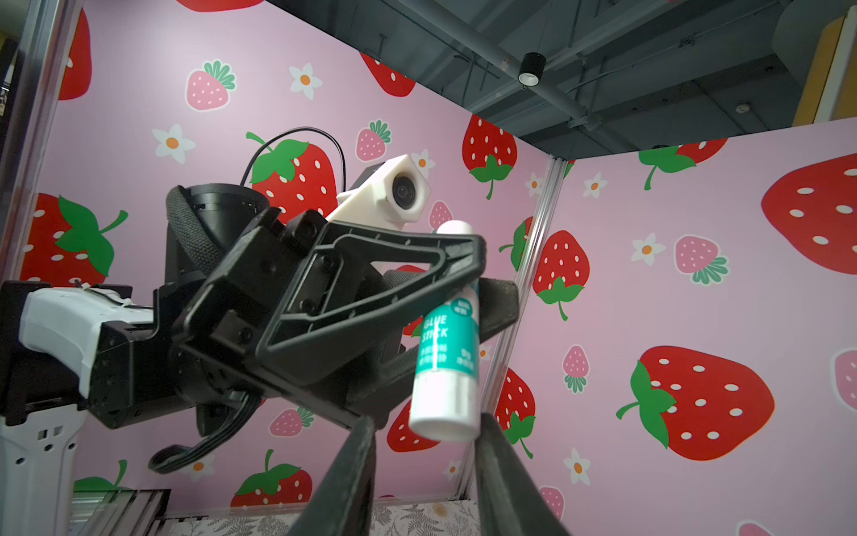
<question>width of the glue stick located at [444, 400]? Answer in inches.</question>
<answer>0.7 inches</answer>
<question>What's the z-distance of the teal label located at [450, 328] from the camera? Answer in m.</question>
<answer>0.092 metres</answer>
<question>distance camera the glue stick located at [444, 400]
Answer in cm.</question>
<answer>7.7 centimetres</answer>
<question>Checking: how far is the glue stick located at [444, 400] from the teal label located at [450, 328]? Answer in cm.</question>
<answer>2.1 centimetres</answer>
